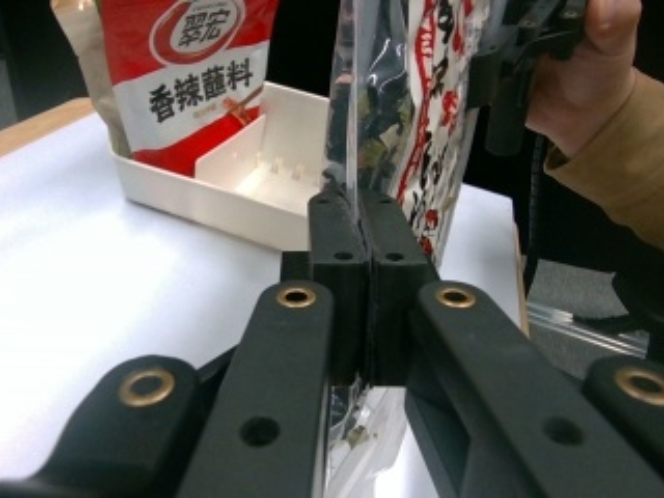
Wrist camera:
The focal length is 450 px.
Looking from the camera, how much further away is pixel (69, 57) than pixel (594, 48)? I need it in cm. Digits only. 99.5
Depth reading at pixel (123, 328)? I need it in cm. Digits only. 29.8
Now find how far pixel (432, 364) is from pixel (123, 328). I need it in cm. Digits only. 27.7
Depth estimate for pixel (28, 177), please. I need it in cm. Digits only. 41.1
